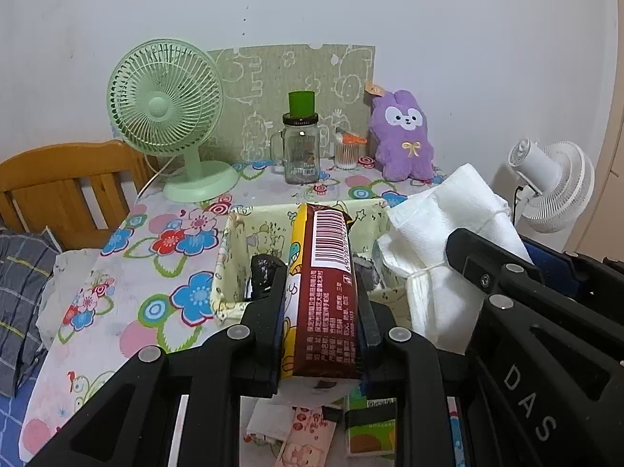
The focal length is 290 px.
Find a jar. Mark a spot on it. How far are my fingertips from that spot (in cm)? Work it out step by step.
Where the fingertips would meet: at (315, 278), depth ~ 13.1 cm
Jar: at (301, 151), depth ~ 58.4 cm
Ahead = object depth - fingertip depth = 58.4 - 13.1 = 45.3 cm
Right of the fingertips ~ -2.9 cm
Down from the fingertips ~ -13.8 cm
Total distance = sqrt(ahead**2 + right**2 + down**2) = sqrt(45.3**2 + (-2.9)**2 + (-13.8)**2) = 47.4 cm
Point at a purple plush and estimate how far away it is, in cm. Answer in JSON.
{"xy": [401, 136], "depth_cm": 60.8}
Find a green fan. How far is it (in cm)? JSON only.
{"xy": [165, 108], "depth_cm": 41.6}
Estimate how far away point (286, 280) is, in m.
0.103
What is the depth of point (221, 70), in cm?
61.1
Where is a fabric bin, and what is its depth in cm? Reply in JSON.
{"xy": [230, 250], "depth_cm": 30.0}
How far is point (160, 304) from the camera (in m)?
0.336
